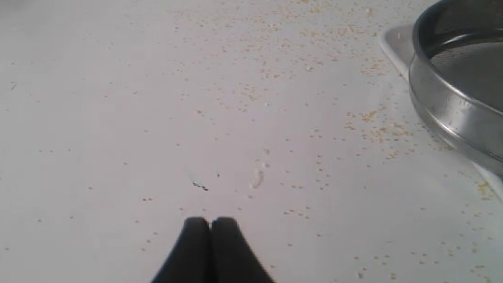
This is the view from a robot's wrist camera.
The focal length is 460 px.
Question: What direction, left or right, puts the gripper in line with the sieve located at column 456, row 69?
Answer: right

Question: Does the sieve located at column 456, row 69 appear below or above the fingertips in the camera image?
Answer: above

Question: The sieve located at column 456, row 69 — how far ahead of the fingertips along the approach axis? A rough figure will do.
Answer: 12 in

